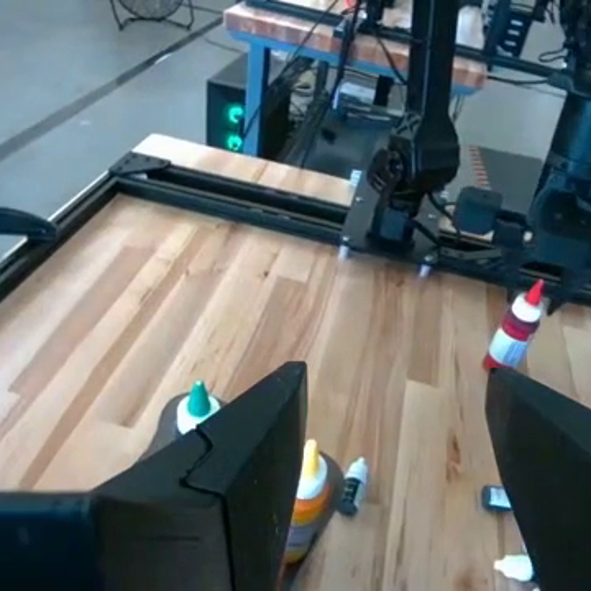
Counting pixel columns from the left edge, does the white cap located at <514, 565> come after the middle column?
yes
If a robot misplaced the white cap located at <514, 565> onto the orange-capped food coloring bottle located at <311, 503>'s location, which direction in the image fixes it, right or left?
right
